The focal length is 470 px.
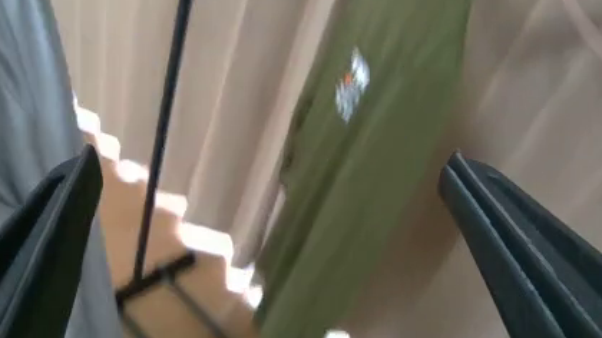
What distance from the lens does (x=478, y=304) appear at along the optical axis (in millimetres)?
834

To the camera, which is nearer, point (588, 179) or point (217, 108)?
point (588, 179)

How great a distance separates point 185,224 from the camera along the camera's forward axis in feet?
3.794

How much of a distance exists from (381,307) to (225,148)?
455mm

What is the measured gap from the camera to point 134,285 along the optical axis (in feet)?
3.418

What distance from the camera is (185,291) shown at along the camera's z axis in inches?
42.02

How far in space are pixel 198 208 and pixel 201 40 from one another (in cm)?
39.1

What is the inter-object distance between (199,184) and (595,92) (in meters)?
0.743

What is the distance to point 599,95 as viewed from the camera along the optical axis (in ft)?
2.091

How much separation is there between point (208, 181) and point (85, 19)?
0.515 m

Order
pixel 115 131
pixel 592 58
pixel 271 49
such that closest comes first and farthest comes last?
pixel 592 58, pixel 271 49, pixel 115 131

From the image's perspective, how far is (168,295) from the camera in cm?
104.7

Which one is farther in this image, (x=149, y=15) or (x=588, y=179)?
(x=149, y=15)

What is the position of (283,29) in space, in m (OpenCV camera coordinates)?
(-0.033, -0.245, 0.831)

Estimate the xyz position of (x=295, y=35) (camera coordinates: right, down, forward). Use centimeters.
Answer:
(-1.0, -23.4, 83.2)

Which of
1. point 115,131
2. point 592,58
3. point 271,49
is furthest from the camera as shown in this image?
point 115,131

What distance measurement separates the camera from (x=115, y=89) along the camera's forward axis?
3.743 feet

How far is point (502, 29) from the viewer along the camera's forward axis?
2.178 ft

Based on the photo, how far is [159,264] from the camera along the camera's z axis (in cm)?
110.9

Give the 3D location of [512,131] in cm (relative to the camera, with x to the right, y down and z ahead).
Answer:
(29.9, -5.3, 70.6)

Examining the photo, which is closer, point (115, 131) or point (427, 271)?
point (427, 271)

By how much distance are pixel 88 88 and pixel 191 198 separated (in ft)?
1.437

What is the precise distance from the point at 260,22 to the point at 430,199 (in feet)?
1.400
